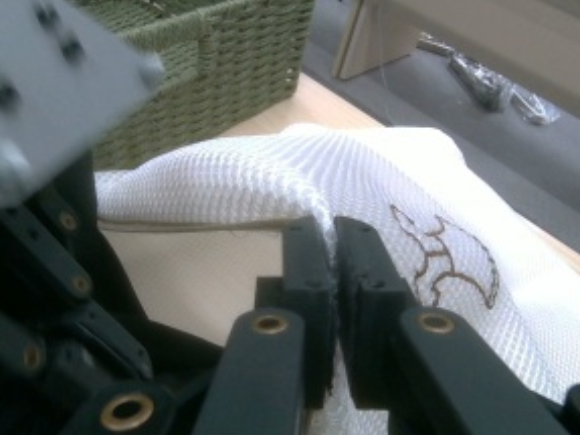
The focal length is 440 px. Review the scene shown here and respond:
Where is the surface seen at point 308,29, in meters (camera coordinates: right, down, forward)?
(0.018, -0.190, 0.445)

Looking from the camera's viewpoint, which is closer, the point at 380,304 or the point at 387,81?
the point at 380,304

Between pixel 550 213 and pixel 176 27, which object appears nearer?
pixel 176 27

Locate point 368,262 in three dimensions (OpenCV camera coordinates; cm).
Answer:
(1.6, 0.9, 8.9)

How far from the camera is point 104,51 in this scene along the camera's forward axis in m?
0.097

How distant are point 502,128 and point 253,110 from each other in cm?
177.4

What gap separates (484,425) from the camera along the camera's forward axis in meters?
0.050

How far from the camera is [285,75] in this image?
456mm

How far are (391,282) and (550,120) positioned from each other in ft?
7.534

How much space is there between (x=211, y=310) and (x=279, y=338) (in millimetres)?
227

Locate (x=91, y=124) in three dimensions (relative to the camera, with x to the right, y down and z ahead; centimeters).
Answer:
(-4.3, -2.0, 9.4)

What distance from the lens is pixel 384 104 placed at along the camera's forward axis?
1.842 meters

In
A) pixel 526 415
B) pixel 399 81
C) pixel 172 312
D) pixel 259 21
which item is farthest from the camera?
pixel 399 81

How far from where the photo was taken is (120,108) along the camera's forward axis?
9.9 cm

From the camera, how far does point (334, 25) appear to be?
218.8cm

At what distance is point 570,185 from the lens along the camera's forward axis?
1.739 meters

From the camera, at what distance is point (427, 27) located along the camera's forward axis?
1.524 m

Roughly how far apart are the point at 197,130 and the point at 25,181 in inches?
12.58

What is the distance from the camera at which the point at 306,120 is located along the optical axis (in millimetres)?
463

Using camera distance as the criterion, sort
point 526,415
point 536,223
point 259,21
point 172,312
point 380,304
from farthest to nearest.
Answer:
1. point 536,223
2. point 259,21
3. point 172,312
4. point 380,304
5. point 526,415

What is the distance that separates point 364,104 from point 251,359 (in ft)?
6.028

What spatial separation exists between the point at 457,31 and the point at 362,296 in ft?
5.297

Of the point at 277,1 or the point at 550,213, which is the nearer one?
the point at 277,1
